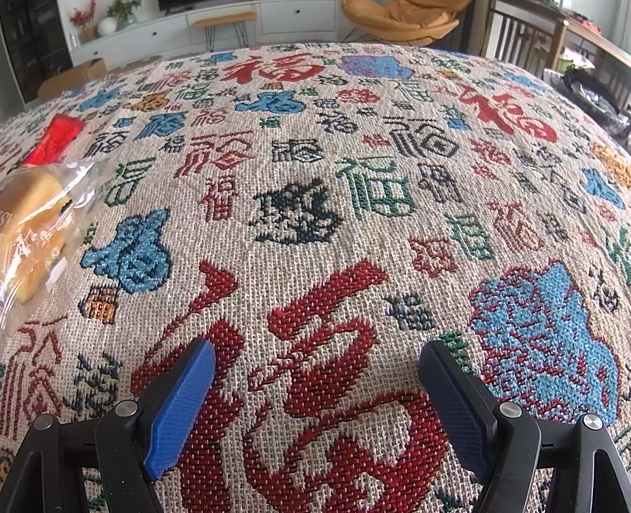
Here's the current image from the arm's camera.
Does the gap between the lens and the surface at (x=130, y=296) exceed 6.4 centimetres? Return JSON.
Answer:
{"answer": true}
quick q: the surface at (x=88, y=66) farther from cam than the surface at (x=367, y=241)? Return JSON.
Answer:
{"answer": true}
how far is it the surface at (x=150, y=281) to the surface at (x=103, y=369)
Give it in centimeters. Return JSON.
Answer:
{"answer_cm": 4.8}
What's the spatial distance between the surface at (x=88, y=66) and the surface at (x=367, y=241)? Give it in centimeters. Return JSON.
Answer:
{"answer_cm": 288.1}
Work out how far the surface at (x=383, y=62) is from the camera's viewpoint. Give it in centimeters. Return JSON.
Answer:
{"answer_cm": 34.5}
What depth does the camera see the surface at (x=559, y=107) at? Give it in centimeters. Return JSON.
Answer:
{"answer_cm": 31.5}
